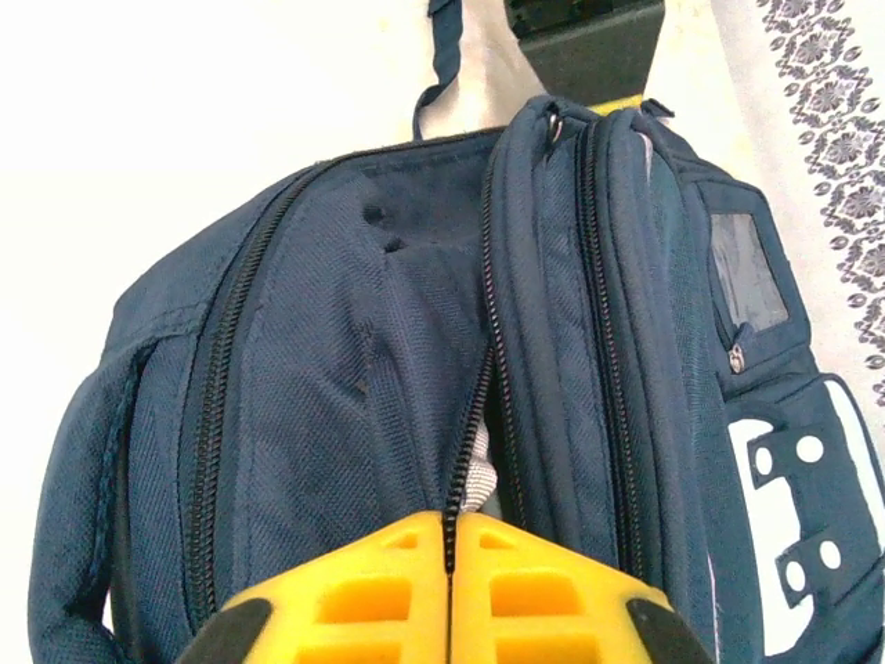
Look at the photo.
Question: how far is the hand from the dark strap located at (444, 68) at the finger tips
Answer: ~31.8 centimeters

